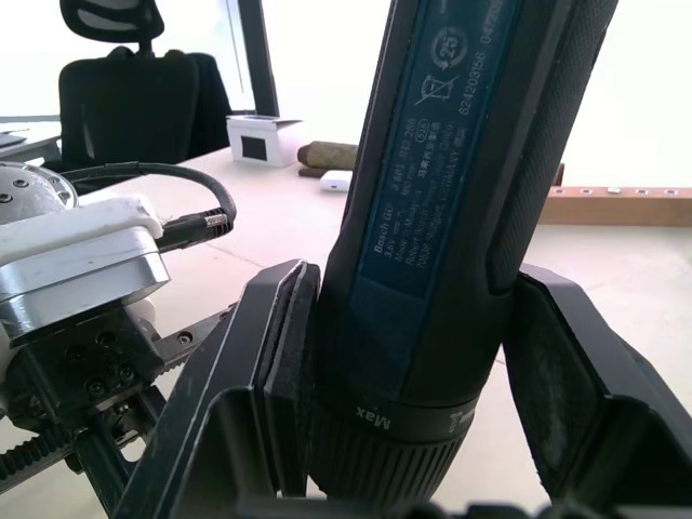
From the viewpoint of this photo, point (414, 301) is 0.071 m away.
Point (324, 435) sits 0.088 m from the camera.
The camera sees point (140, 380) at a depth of 0.136 m.
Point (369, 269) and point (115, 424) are 0.114 m apart.
